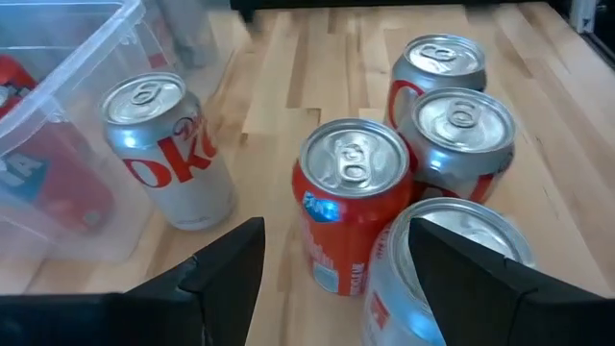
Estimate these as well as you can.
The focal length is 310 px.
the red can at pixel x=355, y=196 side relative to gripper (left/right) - right
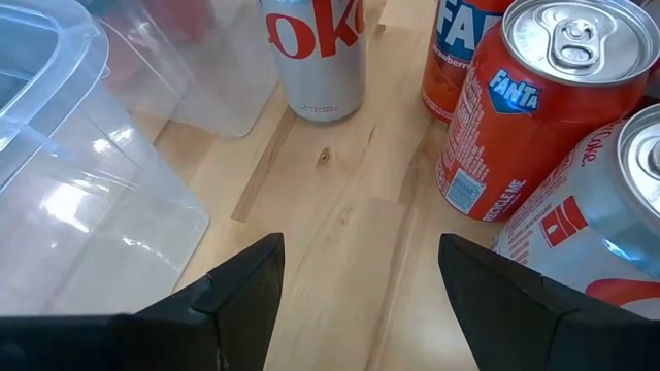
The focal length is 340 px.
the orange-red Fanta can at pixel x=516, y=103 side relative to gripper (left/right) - right
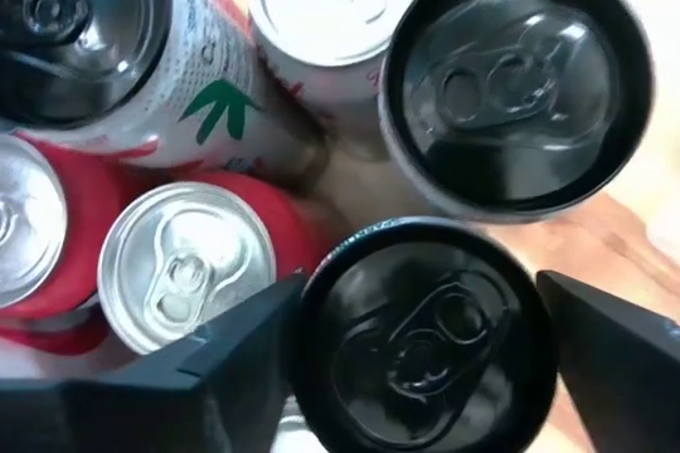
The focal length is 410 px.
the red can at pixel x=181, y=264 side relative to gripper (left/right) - left
